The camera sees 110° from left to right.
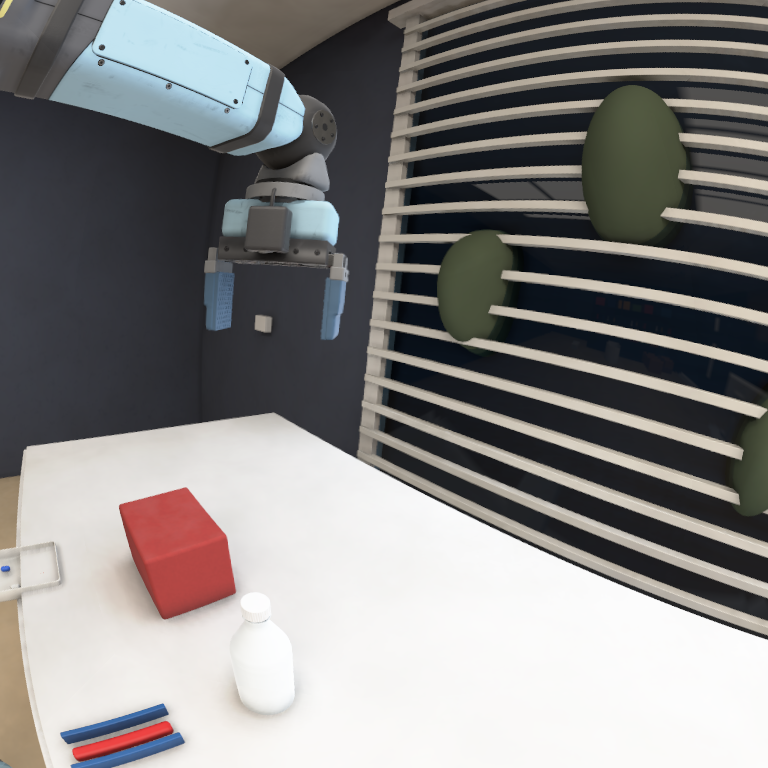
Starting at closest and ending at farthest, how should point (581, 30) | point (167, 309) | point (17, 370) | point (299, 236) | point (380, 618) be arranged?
point (299, 236), point (380, 618), point (581, 30), point (17, 370), point (167, 309)

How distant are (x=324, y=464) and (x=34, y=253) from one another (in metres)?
2.459

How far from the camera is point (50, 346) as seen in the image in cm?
203.5

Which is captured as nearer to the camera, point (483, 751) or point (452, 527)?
point (483, 751)

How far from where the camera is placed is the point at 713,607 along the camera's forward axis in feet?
2.102

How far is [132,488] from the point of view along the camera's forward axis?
0.828m

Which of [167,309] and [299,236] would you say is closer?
[299,236]

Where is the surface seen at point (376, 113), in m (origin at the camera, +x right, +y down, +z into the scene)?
(-0.031, -1.136, 1.414)

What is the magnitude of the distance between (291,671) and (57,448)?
104.3 cm

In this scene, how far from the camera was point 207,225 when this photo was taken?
2.667 metres

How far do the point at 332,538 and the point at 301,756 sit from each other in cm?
48.8

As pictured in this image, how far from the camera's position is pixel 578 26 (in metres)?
0.713

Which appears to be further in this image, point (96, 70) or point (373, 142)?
point (373, 142)

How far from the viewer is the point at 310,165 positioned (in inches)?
11.55

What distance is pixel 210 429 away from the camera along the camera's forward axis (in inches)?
50.45

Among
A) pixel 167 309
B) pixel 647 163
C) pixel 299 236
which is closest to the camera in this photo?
pixel 299 236

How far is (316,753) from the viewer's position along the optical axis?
1.056 ft

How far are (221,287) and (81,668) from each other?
1.806 feet

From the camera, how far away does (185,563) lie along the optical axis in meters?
0.499

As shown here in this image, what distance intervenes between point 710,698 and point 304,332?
1.920m

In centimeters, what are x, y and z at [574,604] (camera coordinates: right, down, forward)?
(35.8, 41.5, 61.3)

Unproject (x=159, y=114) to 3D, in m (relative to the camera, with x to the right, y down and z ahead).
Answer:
(-0.151, -0.181, 0.196)

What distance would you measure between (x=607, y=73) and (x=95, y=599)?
1.595 metres
